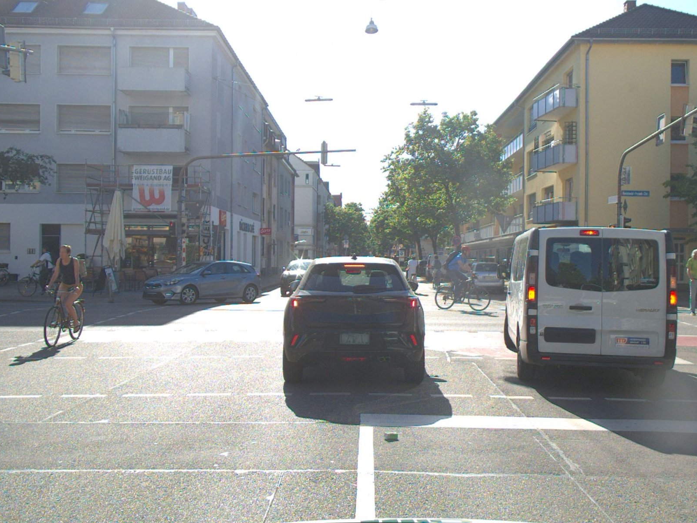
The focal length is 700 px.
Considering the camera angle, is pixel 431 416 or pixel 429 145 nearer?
pixel 431 416

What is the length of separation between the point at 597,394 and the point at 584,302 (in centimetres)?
105

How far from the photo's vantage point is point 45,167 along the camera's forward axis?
106 feet

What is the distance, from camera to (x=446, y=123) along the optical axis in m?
45.7

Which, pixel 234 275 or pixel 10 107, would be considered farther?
pixel 10 107

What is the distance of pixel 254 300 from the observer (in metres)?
25.3

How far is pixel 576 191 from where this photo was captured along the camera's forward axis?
35.7 m

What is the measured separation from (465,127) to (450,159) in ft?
13.1

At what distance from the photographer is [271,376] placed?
30.4 feet

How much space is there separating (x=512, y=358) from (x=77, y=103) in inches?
1204

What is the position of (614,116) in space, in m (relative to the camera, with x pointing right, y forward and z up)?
(13.44, 34.98, 6.99)

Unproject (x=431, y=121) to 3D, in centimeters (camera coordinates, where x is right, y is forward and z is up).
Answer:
(541, 4542, 867)

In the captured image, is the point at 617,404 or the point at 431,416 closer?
the point at 431,416

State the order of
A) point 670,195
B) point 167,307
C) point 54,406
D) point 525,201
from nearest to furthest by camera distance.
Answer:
point 54,406 < point 167,307 < point 670,195 < point 525,201

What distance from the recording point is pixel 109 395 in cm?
805

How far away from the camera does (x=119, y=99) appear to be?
3552 cm

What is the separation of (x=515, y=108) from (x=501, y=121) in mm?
3971

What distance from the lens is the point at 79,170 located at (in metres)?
35.8

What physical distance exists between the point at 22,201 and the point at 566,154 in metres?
27.4

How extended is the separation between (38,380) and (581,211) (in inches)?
1199

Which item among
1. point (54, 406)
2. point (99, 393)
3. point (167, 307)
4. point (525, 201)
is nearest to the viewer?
point (54, 406)

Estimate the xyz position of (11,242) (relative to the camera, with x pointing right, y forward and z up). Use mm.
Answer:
(-16655, 35537, 870)

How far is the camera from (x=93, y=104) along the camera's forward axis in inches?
1400
